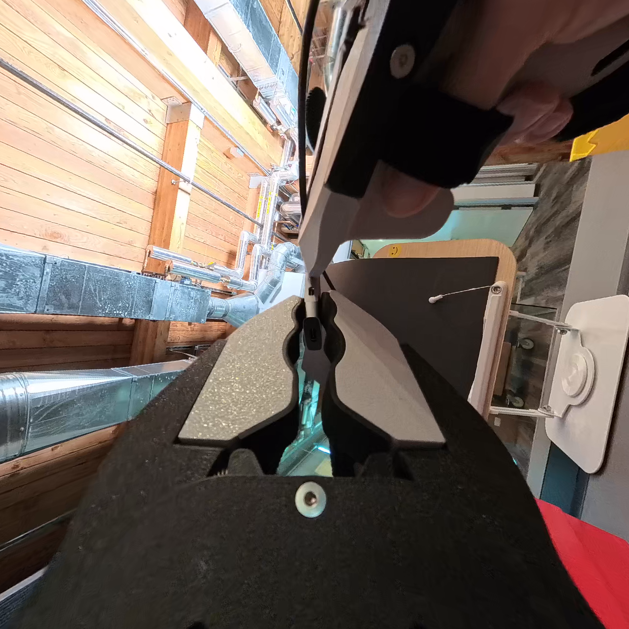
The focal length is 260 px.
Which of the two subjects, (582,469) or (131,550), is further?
(582,469)

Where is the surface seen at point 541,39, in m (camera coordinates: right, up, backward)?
(0.058, 0.071, -0.068)

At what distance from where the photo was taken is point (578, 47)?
0.082 m

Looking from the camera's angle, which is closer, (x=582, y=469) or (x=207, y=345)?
(x=582, y=469)

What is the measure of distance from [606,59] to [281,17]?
15.800 feet

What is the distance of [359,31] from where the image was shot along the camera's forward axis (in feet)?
0.256

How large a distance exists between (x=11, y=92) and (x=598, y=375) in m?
2.928

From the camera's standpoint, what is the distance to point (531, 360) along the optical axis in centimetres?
262.3

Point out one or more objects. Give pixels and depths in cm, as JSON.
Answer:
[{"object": "slim grey hub", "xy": [312, 335], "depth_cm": 13.1}]

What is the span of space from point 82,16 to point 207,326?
2.660 m

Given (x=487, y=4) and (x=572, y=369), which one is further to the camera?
(x=572, y=369)

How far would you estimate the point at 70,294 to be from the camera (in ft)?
4.998

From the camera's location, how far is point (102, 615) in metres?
0.037

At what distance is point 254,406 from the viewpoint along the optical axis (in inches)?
2.80

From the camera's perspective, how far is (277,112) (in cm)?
261.0

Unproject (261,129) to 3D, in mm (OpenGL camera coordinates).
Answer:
(-561, 1947, -2783)

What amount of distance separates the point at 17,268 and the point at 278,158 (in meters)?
2.666

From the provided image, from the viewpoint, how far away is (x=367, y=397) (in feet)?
0.244
